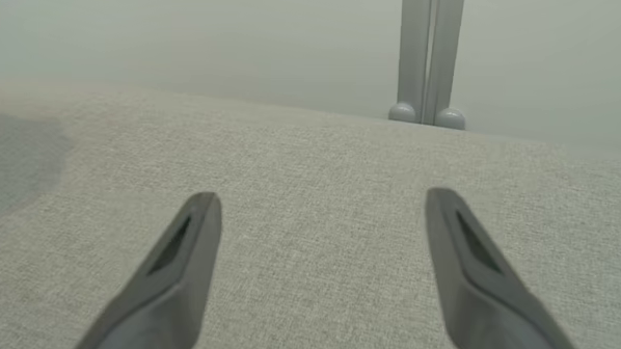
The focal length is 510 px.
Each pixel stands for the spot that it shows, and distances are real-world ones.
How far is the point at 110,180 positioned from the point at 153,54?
0.54m

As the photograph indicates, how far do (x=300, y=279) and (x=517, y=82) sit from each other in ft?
1.66

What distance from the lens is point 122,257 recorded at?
293mm

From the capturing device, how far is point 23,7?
885 mm

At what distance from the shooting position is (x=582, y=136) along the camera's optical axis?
2.193 feet

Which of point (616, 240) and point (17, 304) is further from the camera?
point (616, 240)

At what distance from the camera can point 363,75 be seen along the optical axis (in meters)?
0.73

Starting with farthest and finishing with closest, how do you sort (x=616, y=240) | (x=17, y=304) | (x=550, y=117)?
(x=550, y=117)
(x=616, y=240)
(x=17, y=304)

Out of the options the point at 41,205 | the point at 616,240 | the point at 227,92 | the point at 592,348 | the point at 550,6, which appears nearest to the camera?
the point at 592,348

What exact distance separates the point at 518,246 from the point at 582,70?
431 mm

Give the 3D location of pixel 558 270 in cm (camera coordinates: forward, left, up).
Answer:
(27.5, -13.2, -5.2)

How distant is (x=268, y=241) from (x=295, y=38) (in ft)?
1.63

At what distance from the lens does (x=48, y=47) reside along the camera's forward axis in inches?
36.07

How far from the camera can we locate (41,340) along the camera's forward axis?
24.9 cm

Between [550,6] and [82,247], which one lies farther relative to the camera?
[550,6]

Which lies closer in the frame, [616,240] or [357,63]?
[616,240]

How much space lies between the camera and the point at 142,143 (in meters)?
0.40

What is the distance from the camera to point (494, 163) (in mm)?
373

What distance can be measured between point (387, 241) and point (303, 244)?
48 millimetres

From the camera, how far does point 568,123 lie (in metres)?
0.67

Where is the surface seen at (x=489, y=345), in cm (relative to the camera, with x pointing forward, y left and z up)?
(7.8, -2.7, -2.6)

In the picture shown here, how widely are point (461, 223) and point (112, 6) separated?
2.784ft

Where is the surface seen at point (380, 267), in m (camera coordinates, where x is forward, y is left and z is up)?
(0.279, -0.038, -0.051)
